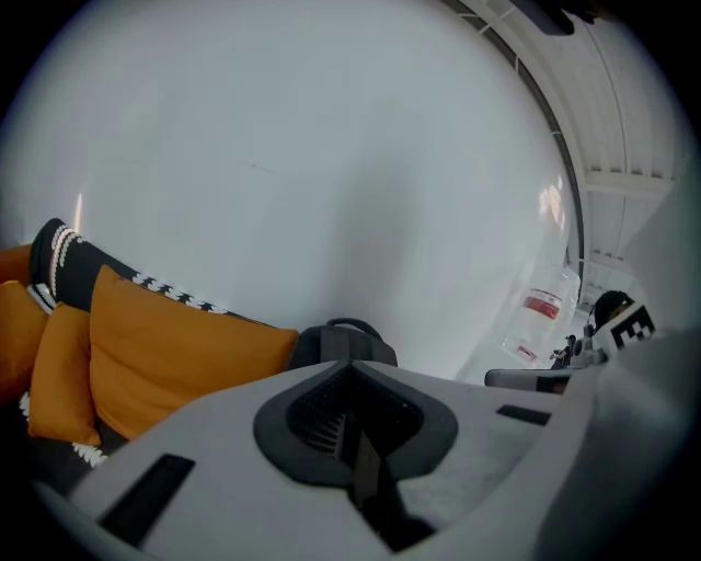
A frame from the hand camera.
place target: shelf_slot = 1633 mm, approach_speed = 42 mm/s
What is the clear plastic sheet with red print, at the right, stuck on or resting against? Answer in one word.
Wall
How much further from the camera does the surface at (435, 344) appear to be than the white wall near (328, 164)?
0.271 m
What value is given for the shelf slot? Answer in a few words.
1633 mm
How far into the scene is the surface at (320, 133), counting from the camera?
0.306 m
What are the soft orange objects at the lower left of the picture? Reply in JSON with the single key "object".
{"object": "cushions"}
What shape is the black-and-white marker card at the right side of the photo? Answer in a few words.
Roughly square
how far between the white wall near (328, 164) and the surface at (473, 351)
1.041 m
